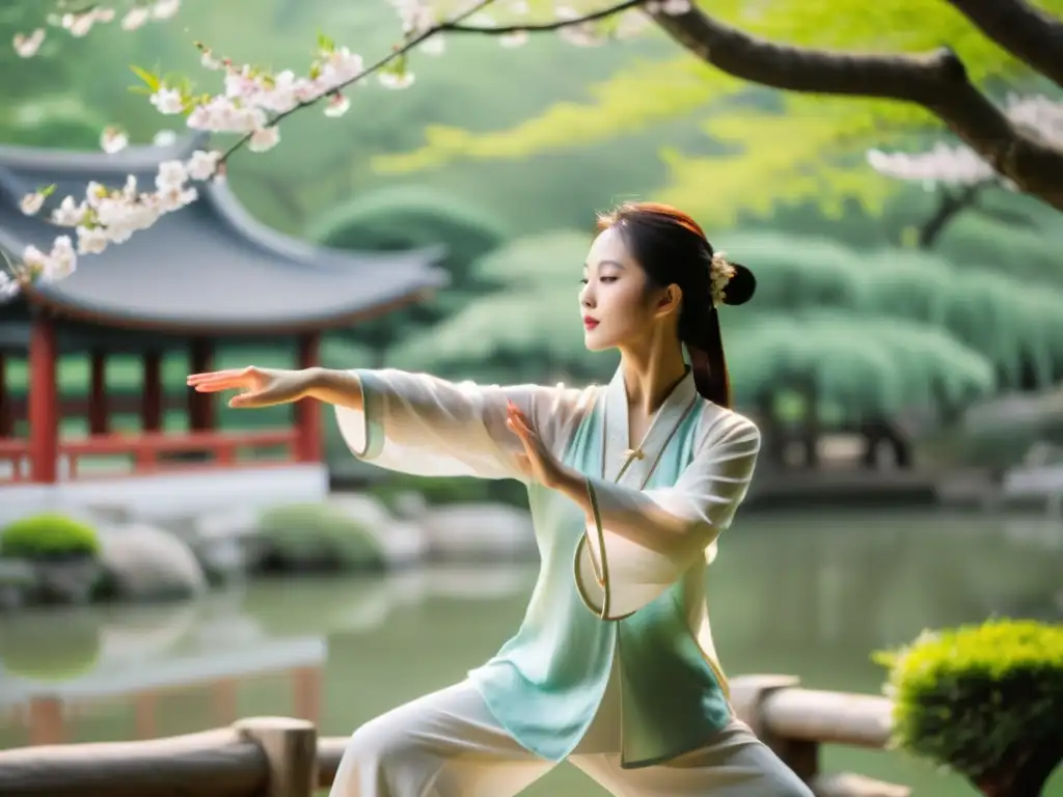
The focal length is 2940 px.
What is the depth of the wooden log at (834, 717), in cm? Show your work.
Opposite edges: (761, 710), (892, 723)
Physical size: about 24.7 cm
Apparent size = sqrt((892 - 761)^2 + (723 - 710)^2) = 132 px
Depth = focal length * physical size / apparent size = 2940 * 24.7 / 132 = 550.1 cm
